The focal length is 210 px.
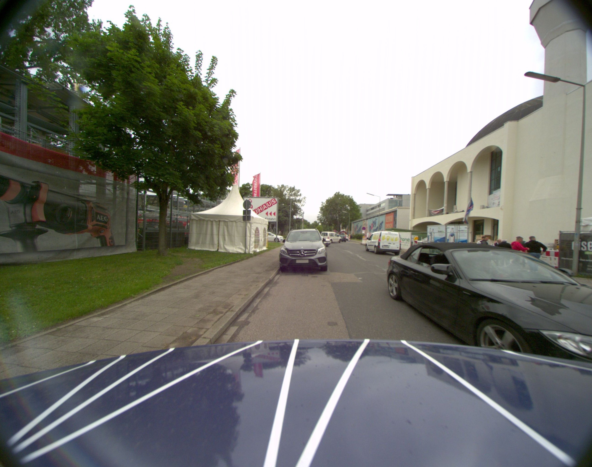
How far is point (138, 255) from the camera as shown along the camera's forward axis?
396 inches

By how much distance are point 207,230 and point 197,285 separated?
7.69m

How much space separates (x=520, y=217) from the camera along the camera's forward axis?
17.4 metres

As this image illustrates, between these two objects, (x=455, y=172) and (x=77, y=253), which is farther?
(x=455, y=172)

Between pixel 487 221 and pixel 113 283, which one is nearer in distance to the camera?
pixel 113 283

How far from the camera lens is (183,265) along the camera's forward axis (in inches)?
343

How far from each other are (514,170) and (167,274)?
26.5 m

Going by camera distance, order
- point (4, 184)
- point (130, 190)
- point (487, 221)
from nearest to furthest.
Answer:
point (4, 184)
point (130, 190)
point (487, 221)

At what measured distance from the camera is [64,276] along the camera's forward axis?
18.9 ft

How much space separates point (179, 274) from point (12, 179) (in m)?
5.34

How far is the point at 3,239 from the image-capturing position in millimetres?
5938

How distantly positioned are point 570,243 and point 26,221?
20.7 m

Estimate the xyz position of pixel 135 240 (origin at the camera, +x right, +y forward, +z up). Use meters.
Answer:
(-8.07, 10.34, -0.22)

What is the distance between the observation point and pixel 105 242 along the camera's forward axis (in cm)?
886

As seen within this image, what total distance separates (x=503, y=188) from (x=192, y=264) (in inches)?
986

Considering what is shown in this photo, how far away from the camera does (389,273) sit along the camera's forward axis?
486 cm

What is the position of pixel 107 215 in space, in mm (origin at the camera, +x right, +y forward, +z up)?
(-8123, 8876, 880)

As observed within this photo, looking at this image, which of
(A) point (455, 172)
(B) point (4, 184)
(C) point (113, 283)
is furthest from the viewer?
(A) point (455, 172)

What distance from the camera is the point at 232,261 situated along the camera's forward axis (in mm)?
9845

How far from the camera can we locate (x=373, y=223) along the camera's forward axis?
58.7 meters

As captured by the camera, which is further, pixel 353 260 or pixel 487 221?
pixel 487 221

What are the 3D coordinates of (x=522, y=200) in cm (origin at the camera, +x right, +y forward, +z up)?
(1877, 1728, 292)

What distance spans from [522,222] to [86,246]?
1121 inches
